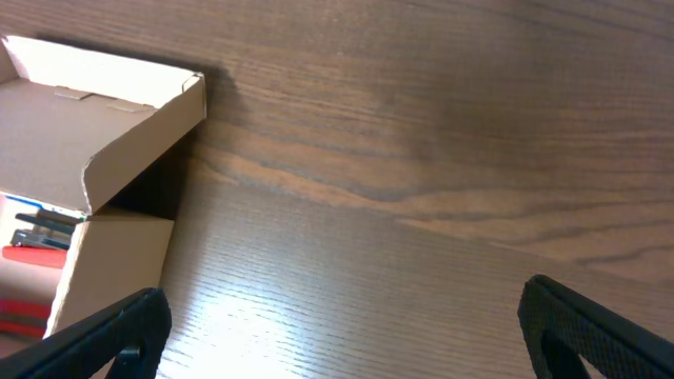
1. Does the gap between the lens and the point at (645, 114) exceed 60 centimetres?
no
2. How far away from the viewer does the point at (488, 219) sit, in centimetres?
27.8 centimetres
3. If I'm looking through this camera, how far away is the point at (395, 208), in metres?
0.285 metres
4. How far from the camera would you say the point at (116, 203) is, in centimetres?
30.8 centimetres
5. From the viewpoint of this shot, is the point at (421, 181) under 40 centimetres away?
yes
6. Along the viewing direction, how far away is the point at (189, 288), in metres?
0.295 metres
